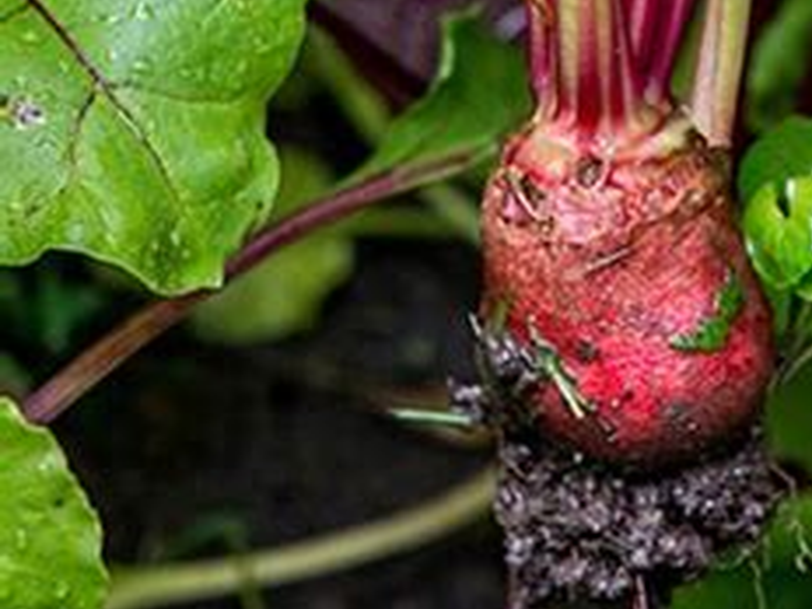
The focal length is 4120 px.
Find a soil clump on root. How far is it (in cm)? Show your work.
Position in the image: (607, 502)
Edges: (460, 404), (747, 547)
Span in the image = √((747 − 460)² + (547 − 404)²) = 321 px
True span ≈ 4.3 cm
Distance from the camera = focal length × true span ÷ span in the image = 4120 × 4.3 ÷ 321 = 55.2 cm
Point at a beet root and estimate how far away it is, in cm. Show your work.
Position in the image: (628, 292)
Edges: (554, 120), (691, 460)
Span in the image = √((691 − 554)² + (460 − 120)²) = 367 px
True span ≈ 4.8 cm
Distance from the camera = focal length × true span ÷ span in the image = 4120 × 4.8 ÷ 367 = 53.9 cm
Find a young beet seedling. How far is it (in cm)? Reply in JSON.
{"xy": [624, 155], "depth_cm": 54.1}
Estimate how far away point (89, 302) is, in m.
0.687
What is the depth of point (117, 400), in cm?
72.0
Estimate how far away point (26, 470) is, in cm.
52.1
